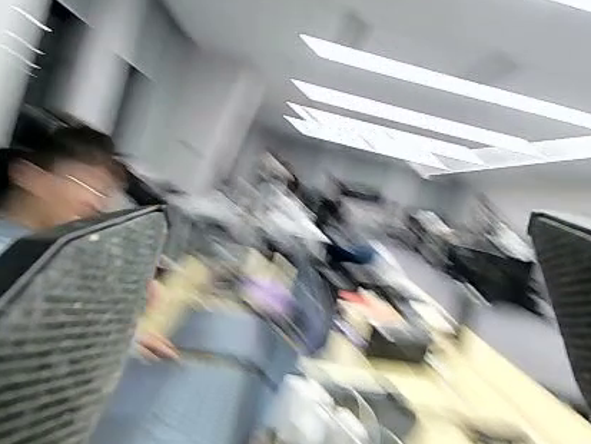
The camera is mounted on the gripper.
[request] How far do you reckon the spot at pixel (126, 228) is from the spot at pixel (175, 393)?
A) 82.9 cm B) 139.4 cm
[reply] A) 82.9 cm
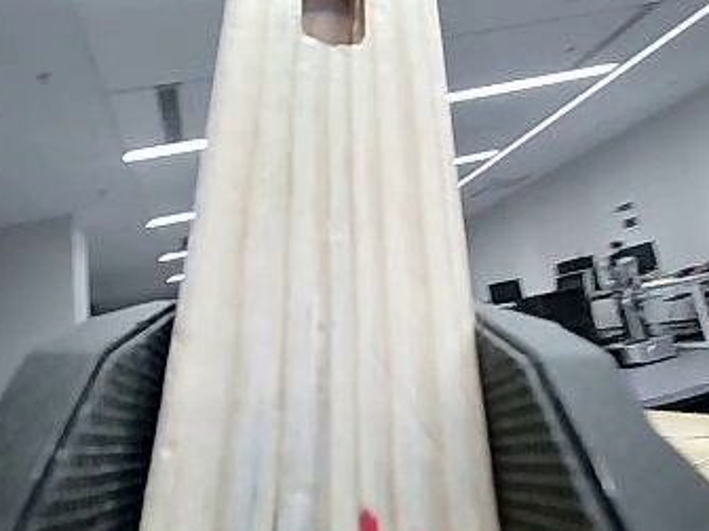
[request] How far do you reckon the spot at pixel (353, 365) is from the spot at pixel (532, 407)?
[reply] 2.1 cm
